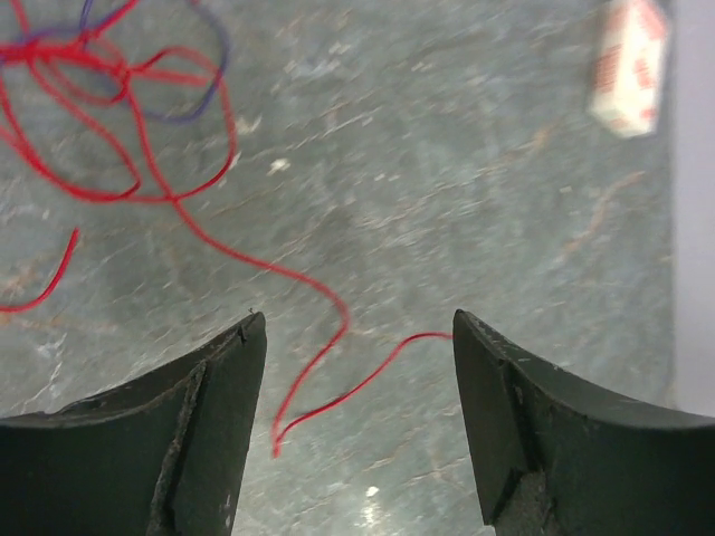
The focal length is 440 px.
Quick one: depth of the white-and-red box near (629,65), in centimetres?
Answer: Around 37.6 centimetres.
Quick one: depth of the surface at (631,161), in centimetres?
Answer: Around 44.4 centimetres.
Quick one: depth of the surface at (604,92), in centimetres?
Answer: Around 37.9 centimetres.
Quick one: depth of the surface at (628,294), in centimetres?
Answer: Around 45.4 centimetres.
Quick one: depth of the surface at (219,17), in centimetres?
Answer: Around 20.3 centimetres.
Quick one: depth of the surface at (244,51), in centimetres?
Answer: Around 21.0 centimetres.
